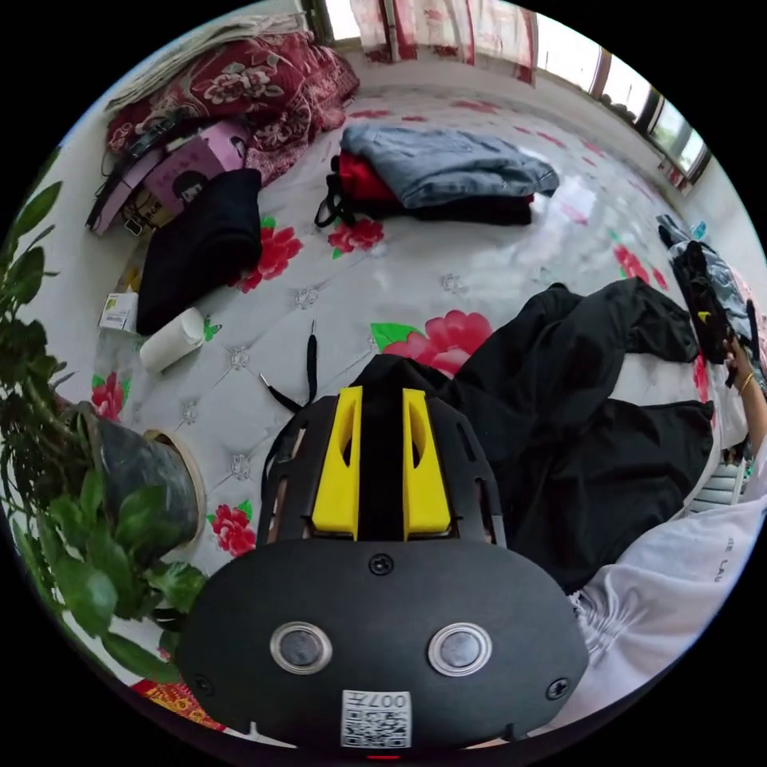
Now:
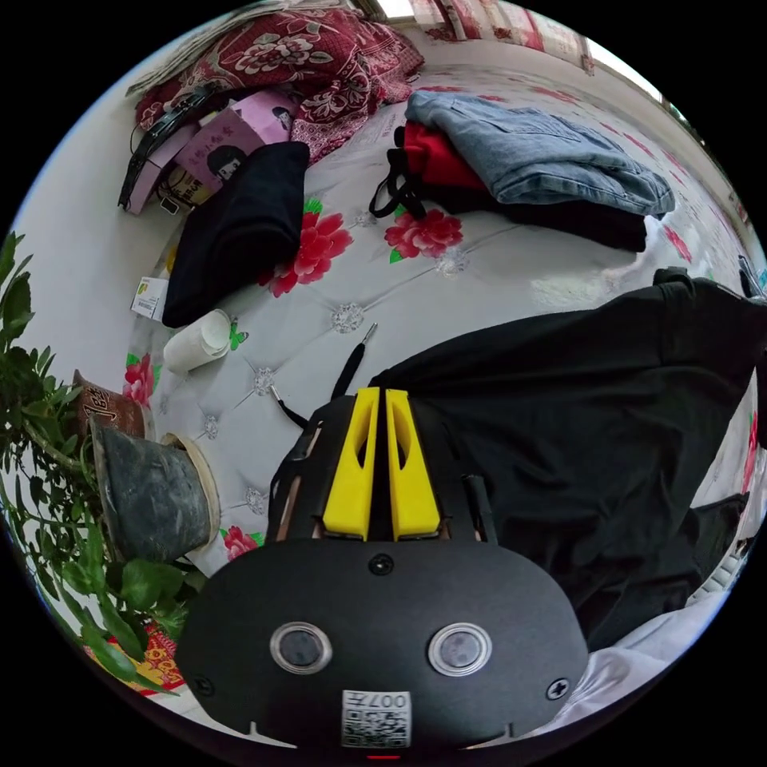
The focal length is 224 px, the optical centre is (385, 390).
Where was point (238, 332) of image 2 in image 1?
[212, 326]
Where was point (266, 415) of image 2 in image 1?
[244, 384]
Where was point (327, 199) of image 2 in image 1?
[279, 216]
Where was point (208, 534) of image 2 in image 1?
[197, 520]
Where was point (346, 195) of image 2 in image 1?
[294, 212]
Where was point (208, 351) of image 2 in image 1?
[189, 340]
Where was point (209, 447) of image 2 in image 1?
[190, 432]
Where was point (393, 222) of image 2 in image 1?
[333, 230]
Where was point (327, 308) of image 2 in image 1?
[288, 294]
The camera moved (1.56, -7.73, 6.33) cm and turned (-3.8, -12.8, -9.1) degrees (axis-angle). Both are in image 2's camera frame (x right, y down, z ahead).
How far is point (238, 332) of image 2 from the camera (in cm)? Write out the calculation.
Same point in image 1: (212, 326)
Lens distortion: too large to triangulate
Depth by eye ≈ 25.6 cm
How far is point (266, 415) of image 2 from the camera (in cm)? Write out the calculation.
Same point in image 1: (244, 384)
Lens distortion: too large to triangulate
Depth by eye ≈ 22.8 cm
